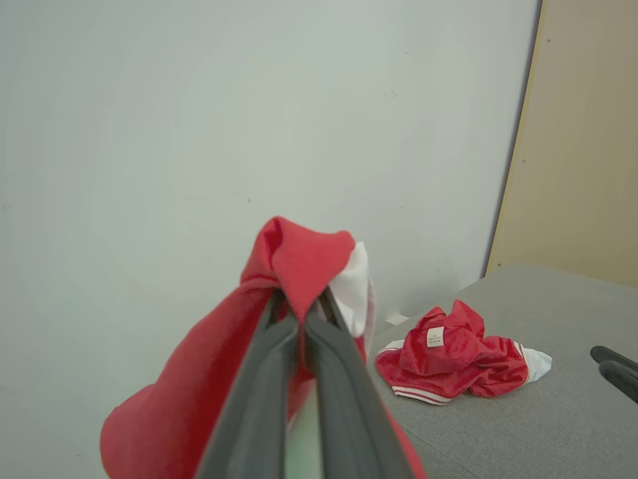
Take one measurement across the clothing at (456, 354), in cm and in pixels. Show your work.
Physical size ≈ 14.8 cm
Endpoints: (425, 315), (489, 396)
Size in the image = √((489 − 425)² + (396 − 315)²) = 103 px
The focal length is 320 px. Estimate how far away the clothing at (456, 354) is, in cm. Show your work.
Distance = focal length × physical size ÷ size in the image = 320 × 14.8 ÷ 103 = 46.0 cm
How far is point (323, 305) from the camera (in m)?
0.095
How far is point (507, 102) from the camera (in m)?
1.376
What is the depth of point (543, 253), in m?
1.436
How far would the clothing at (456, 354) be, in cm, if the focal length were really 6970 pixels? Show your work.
Distance = focal length × physical size ÷ size in the image = 6970 × 14.8 ÷ 103 = 1001.5 cm
